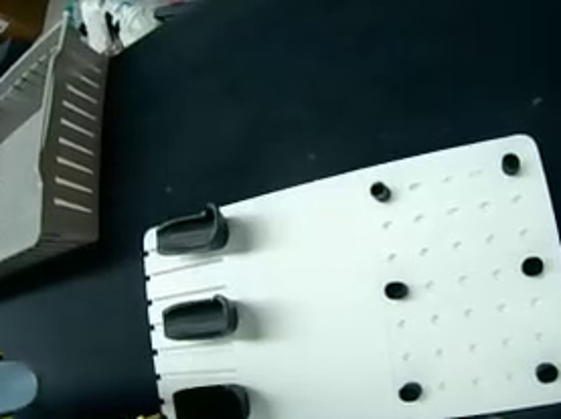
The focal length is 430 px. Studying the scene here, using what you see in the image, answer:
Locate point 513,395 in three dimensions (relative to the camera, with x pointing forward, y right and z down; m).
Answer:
(0.197, 0.130, 0.102)

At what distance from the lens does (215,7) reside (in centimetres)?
38.4

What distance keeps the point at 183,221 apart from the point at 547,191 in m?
0.24

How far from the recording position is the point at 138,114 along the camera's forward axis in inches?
15.73

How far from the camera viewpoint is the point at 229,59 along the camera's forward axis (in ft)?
1.17

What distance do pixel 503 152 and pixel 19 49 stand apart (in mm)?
1769

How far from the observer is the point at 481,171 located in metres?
0.23

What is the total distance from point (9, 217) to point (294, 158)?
1.427 ft

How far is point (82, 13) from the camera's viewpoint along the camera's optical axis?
88.9 cm

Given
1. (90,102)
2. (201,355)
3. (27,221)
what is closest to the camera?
(201,355)

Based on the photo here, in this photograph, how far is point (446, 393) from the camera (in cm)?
21.5

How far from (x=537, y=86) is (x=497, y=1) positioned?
77 mm

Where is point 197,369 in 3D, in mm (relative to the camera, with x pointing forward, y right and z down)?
(300, -64, 118)

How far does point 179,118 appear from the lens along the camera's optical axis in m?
0.37

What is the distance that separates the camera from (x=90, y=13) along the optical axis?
0.85 meters

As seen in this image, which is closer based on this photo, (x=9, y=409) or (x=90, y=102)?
(x=9, y=409)

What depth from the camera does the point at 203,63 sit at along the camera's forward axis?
37.1 cm

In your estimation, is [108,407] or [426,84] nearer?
[426,84]

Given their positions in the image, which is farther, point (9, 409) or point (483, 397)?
point (483, 397)

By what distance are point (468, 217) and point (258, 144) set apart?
0.537ft

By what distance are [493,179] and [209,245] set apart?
0.18 meters

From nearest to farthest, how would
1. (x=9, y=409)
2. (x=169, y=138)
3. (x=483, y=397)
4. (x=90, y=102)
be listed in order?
(x=9, y=409) → (x=483, y=397) → (x=169, y=138) → (x=90, y=102)

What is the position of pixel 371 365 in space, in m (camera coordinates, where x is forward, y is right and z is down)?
(0.240, 0.054, 0.094)
